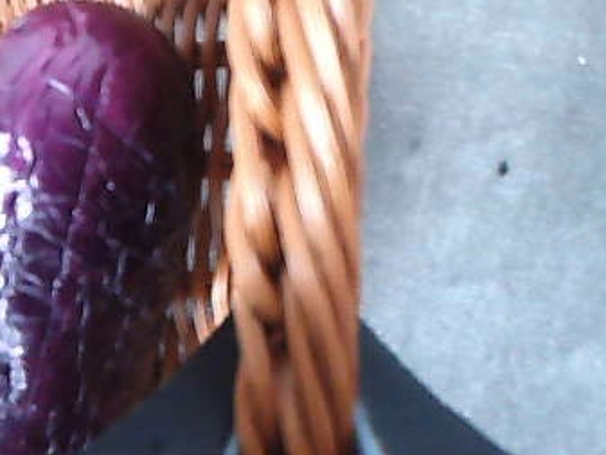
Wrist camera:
Q1. Work out how far the eggplant located at (47, 247) is from the camera's viewpoint.
A1. 5 inches.

Q2. Work out how far the spot at pixel (115, 432) is from the camera's viewpoint.
A2. 3 inches.

Q3. Work out how far the spot at pixel (468, 241) is from the camera's viewpoint.
A3. 8 inches.

Q4. Work out how far the spot at pixel (207, 303) is from the camera's viewpoint.
A4. 7 inches.

Q5. Work out how far the spot at pixel (141, 56) is from the camera's viewpoint.
A5. 6 inches.

Q6. Work out how far the spot at pixel (439, 432) is from the camera's viewpoint.
A6. 4 inches.

Q7. Estimate the true distance between the eggplant located at (47, 247) and the spot at pixel (11, 391).
A7. 1 inch.

